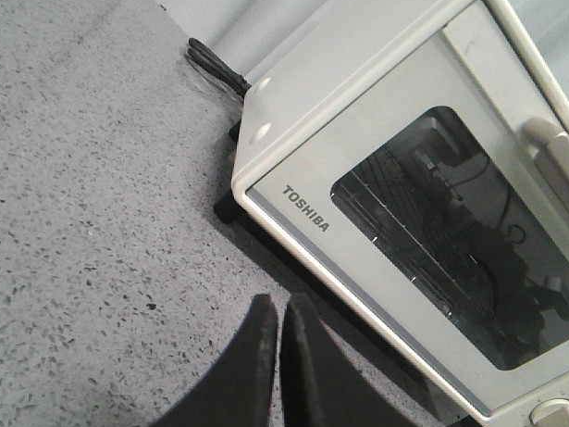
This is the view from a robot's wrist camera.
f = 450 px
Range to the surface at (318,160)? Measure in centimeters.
Approximately 27.1 centimeters.
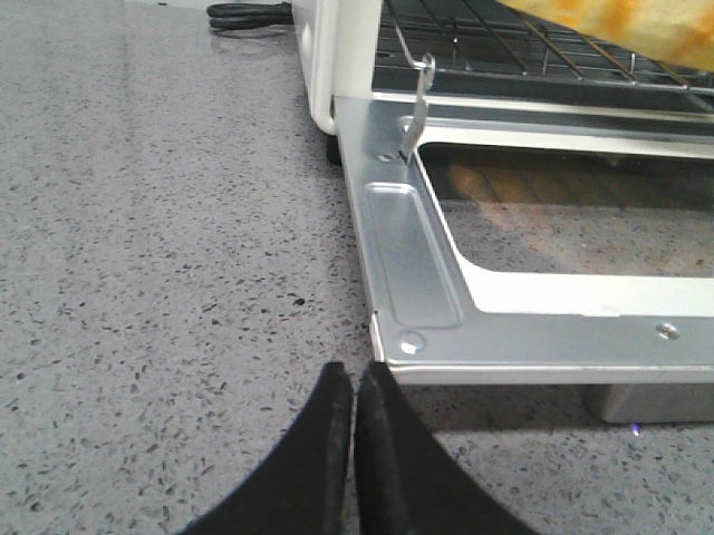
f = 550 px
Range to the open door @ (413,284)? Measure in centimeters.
Approximately 16.4 centimeters.
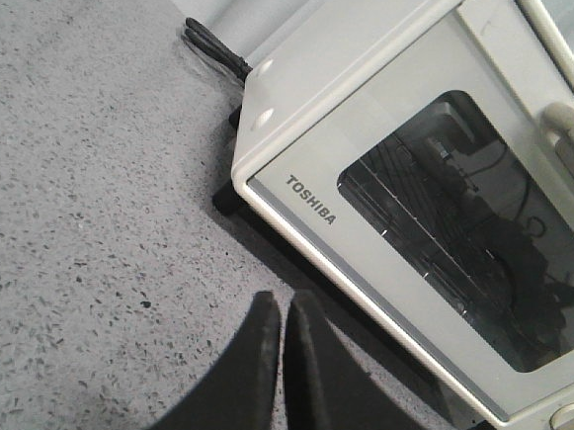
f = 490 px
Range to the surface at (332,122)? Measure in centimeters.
Approximately 26.2 centimeters.
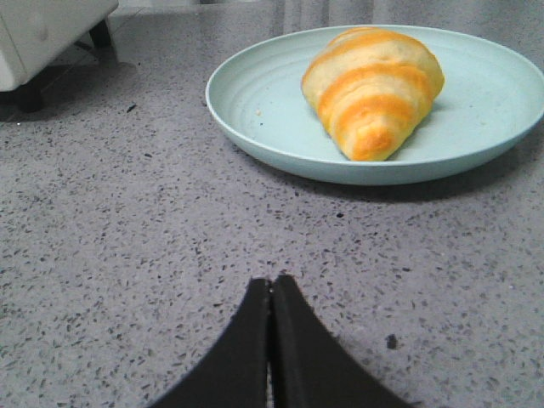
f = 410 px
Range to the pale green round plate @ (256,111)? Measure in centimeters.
Approximately 28.7 centimeters.
